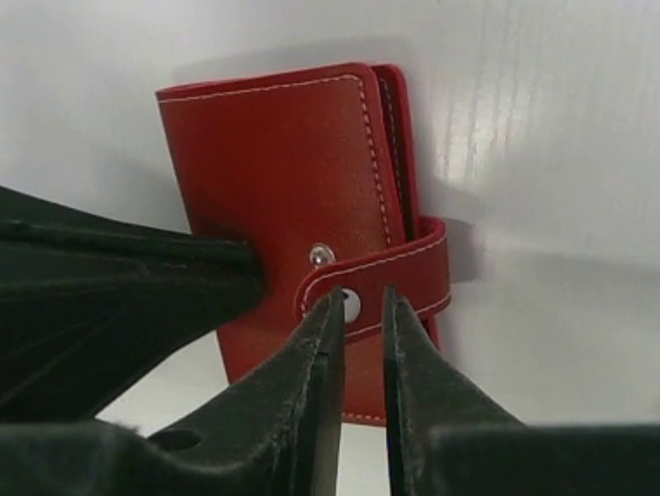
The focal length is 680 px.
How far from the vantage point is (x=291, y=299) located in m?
0.204

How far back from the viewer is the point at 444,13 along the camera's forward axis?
0.164m

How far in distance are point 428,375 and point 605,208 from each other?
87 millimetres

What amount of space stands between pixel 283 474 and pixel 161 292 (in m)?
0.118

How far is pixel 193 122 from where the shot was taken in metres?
0.194

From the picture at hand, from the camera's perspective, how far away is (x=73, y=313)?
0.175m

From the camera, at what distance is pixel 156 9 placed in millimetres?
208

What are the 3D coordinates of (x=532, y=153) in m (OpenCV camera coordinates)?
(0.050, -0.023, 0.165)

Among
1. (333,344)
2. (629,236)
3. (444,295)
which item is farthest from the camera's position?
(444,295)

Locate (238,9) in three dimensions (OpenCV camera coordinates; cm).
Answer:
(-2.6, -6.8, 19.3)

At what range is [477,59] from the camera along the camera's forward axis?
16.4 centimetres

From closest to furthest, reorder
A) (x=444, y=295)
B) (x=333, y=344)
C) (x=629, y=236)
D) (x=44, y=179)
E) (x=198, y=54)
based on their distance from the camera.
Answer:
(x=333, y=344), (x=629, y=236), (x=444, y=295), (x=198, y=54), (x=44, y=179)

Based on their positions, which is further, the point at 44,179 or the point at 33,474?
the point at 44,179

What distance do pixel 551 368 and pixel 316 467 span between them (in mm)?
106

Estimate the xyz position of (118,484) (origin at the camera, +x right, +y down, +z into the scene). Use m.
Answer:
(-0.012, 0.013, 0.039)

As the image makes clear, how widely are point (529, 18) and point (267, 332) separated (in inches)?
4.66

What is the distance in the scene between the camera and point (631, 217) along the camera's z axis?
0.518ft

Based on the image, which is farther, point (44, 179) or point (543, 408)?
point (44, 179)

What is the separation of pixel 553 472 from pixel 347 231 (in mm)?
155

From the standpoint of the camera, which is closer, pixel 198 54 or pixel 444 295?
pixel 444 295

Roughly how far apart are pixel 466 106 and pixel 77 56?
137 mm

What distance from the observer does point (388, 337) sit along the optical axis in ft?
0.392

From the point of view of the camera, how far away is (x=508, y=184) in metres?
0.171
